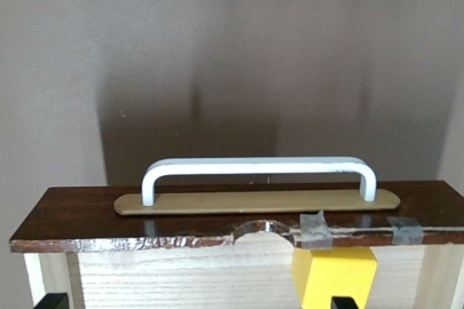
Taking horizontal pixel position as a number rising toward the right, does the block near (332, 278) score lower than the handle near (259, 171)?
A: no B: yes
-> A
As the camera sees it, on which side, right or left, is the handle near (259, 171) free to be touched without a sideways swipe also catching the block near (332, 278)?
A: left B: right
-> A
